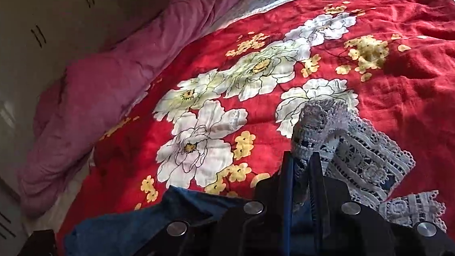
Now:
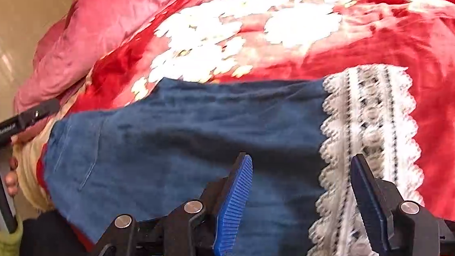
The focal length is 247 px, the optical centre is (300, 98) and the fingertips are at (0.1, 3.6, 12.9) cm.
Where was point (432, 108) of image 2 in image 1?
out of view
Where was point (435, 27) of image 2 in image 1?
out of view
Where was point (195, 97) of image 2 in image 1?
[215, 214]
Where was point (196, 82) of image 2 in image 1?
[212, 195]
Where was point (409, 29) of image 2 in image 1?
[439, 120]
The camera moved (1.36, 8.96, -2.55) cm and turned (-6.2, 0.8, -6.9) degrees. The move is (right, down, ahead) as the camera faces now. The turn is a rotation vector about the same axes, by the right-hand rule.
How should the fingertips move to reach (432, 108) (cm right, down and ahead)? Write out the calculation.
In image 1: out of view, so can't triangulate
Depth ≈ 18.7 cm
Right of the camera ≈ 11.1 cm
Down from the camera ≈ 0.8 cm
From the fingertips = (right, down, depth) - fingertips = (11.1, 0.8, 18.7) - (0.1, 3.6, 12.9) = (11.0, -2.8, 5.8) cm
Between the fingers? no
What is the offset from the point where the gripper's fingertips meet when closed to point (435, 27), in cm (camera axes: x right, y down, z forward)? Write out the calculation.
In image 1: out of view, so can't triangulate
Depth ≈ 23.9 cm
Right of the camera ≈ 15.1 cm
Down from the camera ≈ -8.0 cm
From the fingertips = (right, down, depth) - fingertips = (15.1, -8.0, 23.9) - (0.1, 3.6, 12.9) = (15.0, -11.6, 11.0) cm
Between the fingers? no
